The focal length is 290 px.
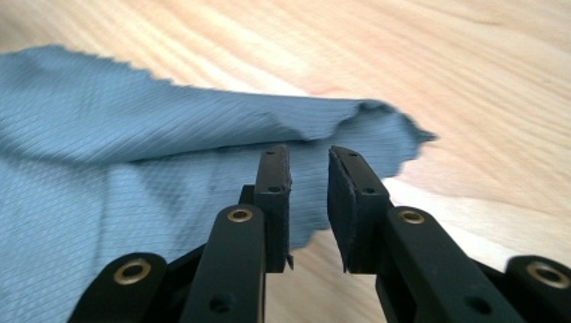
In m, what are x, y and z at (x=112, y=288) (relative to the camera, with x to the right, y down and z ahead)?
(-0.031, 0.023, 0.053)

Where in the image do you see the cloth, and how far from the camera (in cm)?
(135, 135), 12.0 cm

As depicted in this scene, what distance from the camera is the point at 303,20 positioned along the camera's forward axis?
173 mm

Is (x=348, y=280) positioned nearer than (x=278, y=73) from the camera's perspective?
Yes

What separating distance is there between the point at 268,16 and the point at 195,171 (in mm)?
109

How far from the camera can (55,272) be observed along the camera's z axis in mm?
121

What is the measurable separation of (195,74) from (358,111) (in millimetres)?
89

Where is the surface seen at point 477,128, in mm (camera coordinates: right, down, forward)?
(97, -17, 147)

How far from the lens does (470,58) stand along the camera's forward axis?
6.43 inches

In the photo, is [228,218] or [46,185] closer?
[228,218]

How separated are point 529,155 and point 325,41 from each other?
0.392ft

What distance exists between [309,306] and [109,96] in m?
0.122

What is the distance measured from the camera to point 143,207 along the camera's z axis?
0.111m

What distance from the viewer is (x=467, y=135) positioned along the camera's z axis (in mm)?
145

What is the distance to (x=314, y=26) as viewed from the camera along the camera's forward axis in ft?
0.563

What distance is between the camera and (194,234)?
98mm

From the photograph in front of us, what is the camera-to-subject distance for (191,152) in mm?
123

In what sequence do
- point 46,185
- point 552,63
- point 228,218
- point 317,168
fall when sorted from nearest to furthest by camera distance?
1. point 228,218
2. point 317,168
3. point 46,185
4. point 552,63
